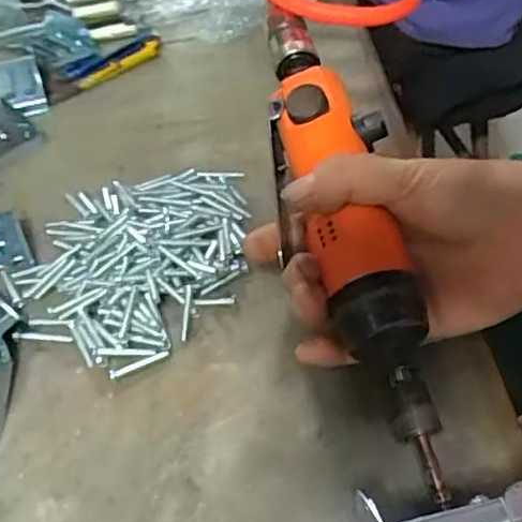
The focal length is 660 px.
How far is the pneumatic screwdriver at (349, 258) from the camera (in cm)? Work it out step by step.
Edges: (273, 10), (446, 506)
True size across the line of sight ≈ 23.2 cm
Apparent size = √((446 − 273)² + (506 − 10)²) = 525 px
Depth = focal length × true size ÷ apparent size = 660 × 23.2 ÷ 525 = 29.2 cm
